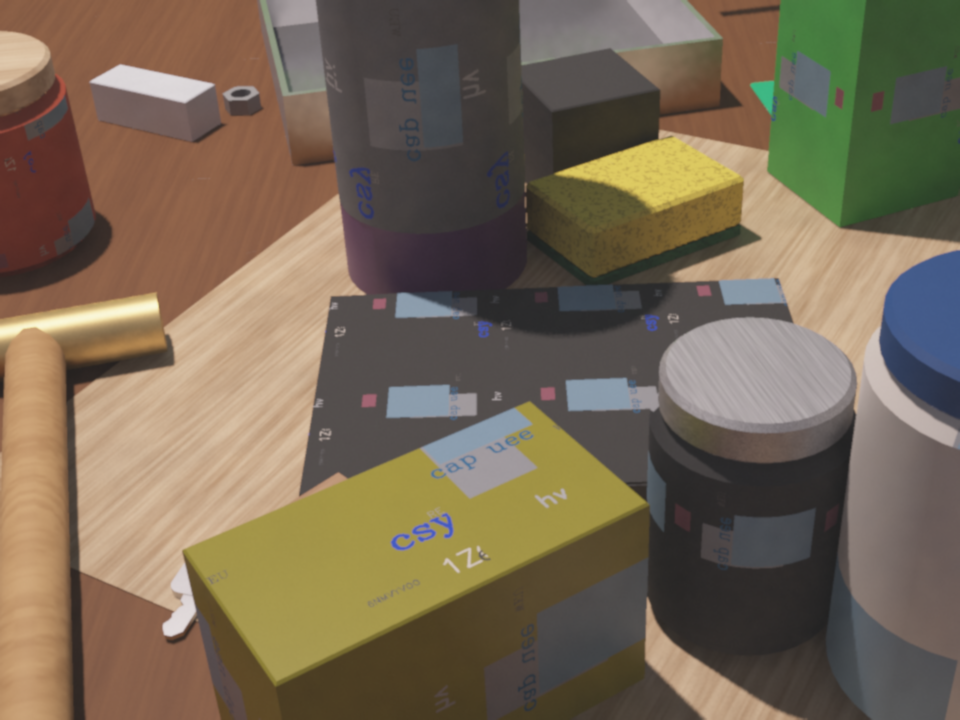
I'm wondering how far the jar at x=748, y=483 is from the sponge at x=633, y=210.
approx 25.4 centimeters
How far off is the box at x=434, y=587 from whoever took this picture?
It's 38.6 centimeters away.
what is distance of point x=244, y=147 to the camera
79.2 centimeters, roughly.
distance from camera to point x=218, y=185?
Around 75.5 centimeters.
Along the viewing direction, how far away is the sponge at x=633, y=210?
64.3 centimeters, roughly.
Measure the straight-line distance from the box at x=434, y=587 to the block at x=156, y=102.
About 49.4 centimeters apart.
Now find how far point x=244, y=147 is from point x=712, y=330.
42.1 centimeters
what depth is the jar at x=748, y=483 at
Looks like 41.2 centimeters.
